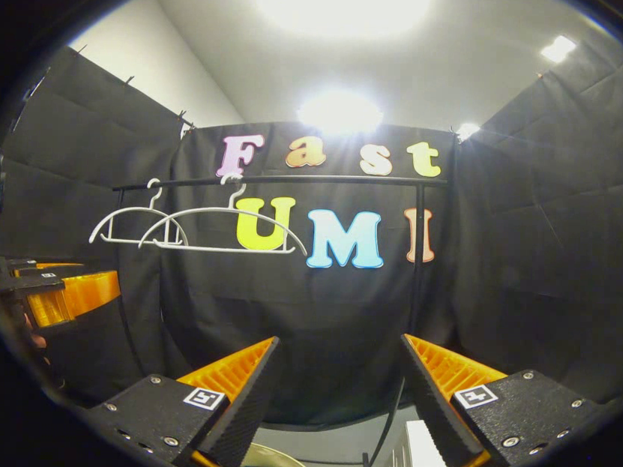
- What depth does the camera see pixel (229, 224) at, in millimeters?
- 1189mm
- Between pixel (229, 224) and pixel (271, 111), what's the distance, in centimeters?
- 271.3cm
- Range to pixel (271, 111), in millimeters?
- 3061mm
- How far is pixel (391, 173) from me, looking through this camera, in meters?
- 1.218m
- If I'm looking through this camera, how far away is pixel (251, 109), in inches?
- 119.7in
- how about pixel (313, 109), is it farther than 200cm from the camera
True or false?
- True
